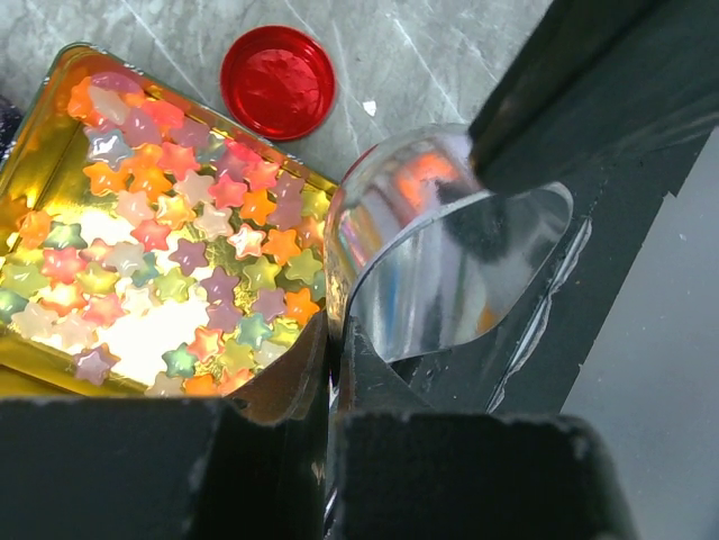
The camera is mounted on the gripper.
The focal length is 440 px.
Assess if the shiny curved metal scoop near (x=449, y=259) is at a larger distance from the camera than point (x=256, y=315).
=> No.
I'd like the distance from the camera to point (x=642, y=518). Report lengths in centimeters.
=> The depth is 34.7 centimeters.
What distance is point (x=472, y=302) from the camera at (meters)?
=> Somewhere near 0.149 meters.
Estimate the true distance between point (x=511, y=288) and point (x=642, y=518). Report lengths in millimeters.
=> Just about 329 millimeters.
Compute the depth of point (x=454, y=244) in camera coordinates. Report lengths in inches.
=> Depth: 5.5 inches.
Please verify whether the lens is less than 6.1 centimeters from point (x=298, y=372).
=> No.
